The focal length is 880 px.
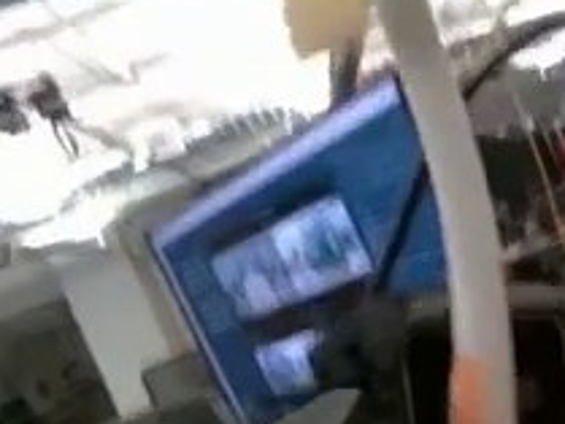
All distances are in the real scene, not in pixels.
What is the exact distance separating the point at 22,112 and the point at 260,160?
4.220m

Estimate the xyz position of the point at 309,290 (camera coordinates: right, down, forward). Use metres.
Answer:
(0.042, 0.110, 1.256)

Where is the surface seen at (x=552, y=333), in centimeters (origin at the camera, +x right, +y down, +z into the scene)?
(7.0, 3.2, 22.1)

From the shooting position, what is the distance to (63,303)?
5271mm

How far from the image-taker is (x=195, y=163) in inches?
206.45

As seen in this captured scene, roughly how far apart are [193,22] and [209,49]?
192mm

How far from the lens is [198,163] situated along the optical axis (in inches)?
206.32

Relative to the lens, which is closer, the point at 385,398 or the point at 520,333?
the point at 520,333

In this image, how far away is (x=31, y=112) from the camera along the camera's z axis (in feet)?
17.134

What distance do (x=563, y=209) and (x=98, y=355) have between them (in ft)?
9.284

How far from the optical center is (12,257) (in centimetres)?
530.6

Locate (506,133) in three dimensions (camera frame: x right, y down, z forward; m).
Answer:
(1.369, -0.489, 5.275)

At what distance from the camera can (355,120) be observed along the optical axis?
3.486ft

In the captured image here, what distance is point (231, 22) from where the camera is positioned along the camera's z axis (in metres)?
4.795

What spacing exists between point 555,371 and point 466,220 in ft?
0.454

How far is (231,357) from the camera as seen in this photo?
4.909 feet

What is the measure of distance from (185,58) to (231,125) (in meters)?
0.432

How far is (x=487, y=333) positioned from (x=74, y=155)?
5273 mm

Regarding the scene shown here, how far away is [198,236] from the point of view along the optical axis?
56.66 inches
